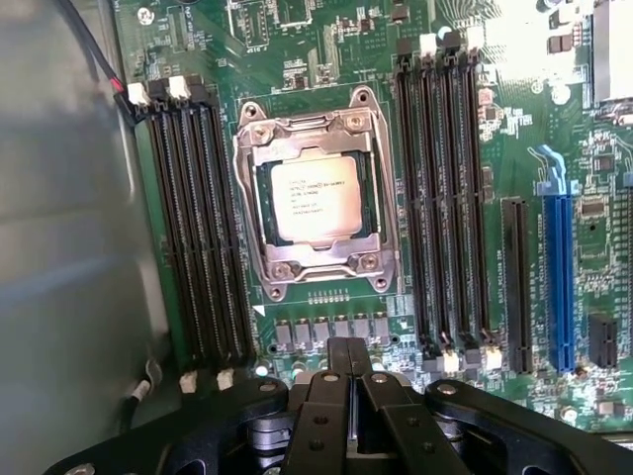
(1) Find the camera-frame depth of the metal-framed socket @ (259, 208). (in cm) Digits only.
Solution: 19.7
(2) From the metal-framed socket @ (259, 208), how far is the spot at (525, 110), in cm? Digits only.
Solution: 13.8
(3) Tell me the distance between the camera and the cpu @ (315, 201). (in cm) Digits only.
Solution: 19.2
